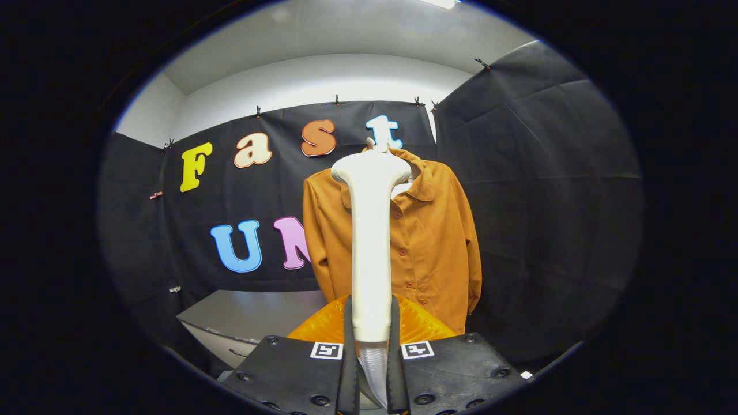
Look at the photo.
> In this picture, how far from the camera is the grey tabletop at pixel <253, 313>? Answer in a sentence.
The grey tabletop at pixel <253, 313> has a depth from the camera of 394 mm.
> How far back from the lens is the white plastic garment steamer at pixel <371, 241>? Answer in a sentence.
The distance from the camera to the white plastic garment steamer at pixel <371, 241> is 132 mm.
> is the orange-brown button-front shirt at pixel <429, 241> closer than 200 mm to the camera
no
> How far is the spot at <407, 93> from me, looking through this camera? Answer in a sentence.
From the lens, the spot at <407, 93> is about 1124 mm away.
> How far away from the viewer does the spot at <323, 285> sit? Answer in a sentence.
The spot at <323, 285> lies at roughly 411 mm from the camera.
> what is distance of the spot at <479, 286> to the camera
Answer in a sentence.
The z-distance from the camera to the spot at <479, 286> is 490 mm.
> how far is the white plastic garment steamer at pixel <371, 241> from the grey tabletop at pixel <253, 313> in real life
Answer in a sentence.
As the crow flies, the grey tabletop at pixel <253, 313> to the white plastic garment steamer at pixel <371, 241> is 531 mm.
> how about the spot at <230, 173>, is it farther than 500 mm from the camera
yes
